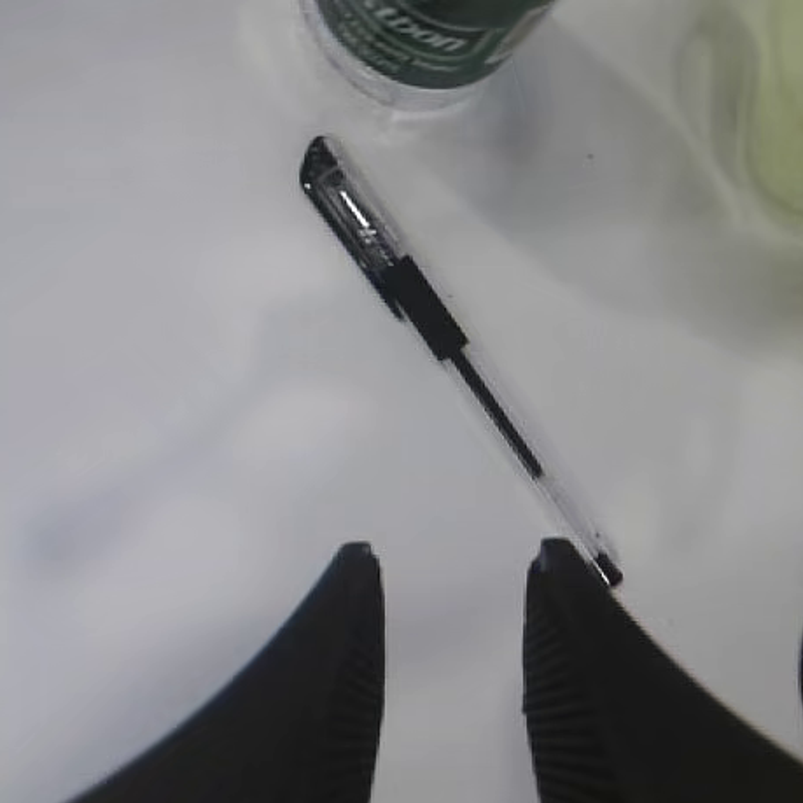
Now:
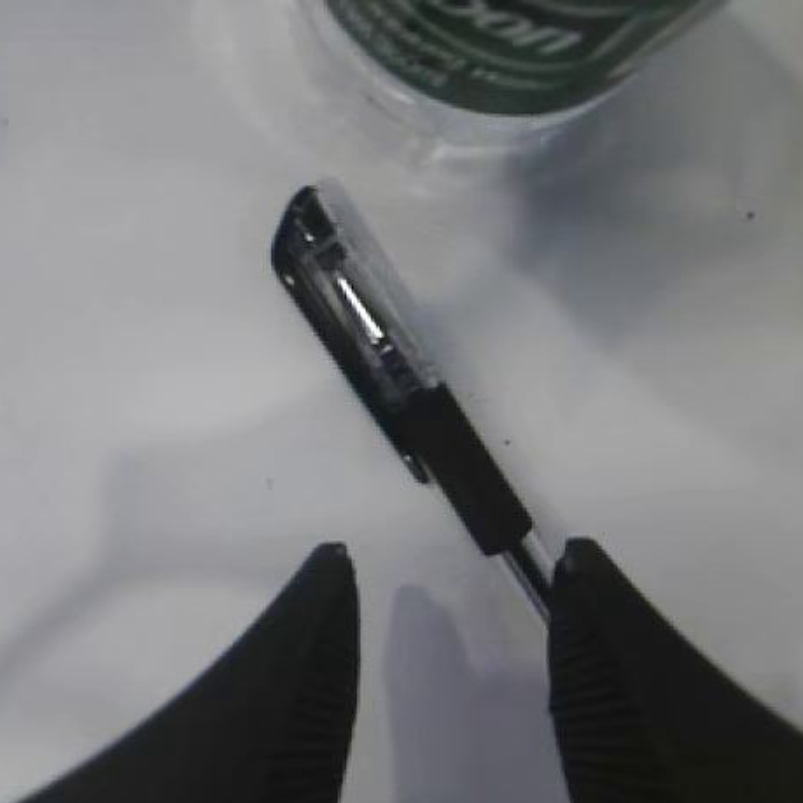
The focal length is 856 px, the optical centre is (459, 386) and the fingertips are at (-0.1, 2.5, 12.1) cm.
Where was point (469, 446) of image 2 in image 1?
[425, 292]
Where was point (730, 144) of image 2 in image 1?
[575, 112]
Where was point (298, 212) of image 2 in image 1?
[315, 151]
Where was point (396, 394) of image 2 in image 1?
[379, 260]
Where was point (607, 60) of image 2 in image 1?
[482, 53]
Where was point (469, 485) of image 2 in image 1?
[425, 315]
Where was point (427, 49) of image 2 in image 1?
[388, 51]
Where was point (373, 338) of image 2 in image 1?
[364, 227]
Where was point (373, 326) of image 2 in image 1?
[363, 220]
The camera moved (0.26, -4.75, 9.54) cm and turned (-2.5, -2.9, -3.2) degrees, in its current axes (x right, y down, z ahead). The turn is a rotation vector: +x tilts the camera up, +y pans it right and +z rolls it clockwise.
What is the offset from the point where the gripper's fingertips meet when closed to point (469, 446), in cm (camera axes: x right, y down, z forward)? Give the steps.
In image 1: (425, 292)
Lens distortion: small
Without the rotation = (425, 292) rotated by (2.5, 2.9, 3.2) degrees = (475, 254)
Parallax in y = 254 − 446 = -192 px
Pixels from centre = 254 − 386 = -132 px
Depth = (focal length × move down − pixels from centre × move ahead) ÷ parallax = (856 × (-4.75) − (-132) × 9.54) ÷ (-192) = (-4066 − (-1259.28)) ÷ (-192) = -2806.72 ÷ (-192) = 14.6 cm
Right of the camera = (x − centre x) × depth ÷ focal length = (469 − 459) × 14.6 ÷ 856 = 0.2 cm
Down from the camera = (y − centre y) × depth ÷ focal length = (446 − 386) × 14.6 ÷ 856 = 1.0 cm
Offset = (right, down, depth) − fingertips = (0.2, 1.0, 14.6) − (-0.1, 2.5, 12.1) = (0.3, -1.5, 2.5) cm
Between the fingers? no
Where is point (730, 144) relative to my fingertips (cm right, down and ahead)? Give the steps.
In image 1: (575, 112)
Lens distortion: small
Without the rotation = (575, 112) rotated by (2.5, 2.9, 3.2) degrees = (638, 76)
Parallax in x = 638 − 730 = -92 px
Pixels from centre = 638 − 459 = 179 px
Depth = (focal length × move right − pixels from centre × move ahead) ÷ parallax = (856 × 0.26 − 179 × 9.54) ÷ (-92) = (222.56 − 1707.66) ÷ (-92) = -1485.1 ÷ (-92) = 16.1 cm
Right of the camera = (x − centre x) × depth ÷ focal length = (730 − 459) × 16.1 ÷ 856 = 5.1 cm
Down from the camera = (y − centre y) × depth ÷ focal length = (144 − 386) × 16.1 ÷ 856 = -4.6 cm
Offset = (right, down, depth) − fingertips = (5.1, -4.6, 16.1) − (-0.1, 2.5, 12.1) = (5.2, -7.1, 4.0) cm
Between the fingers? no
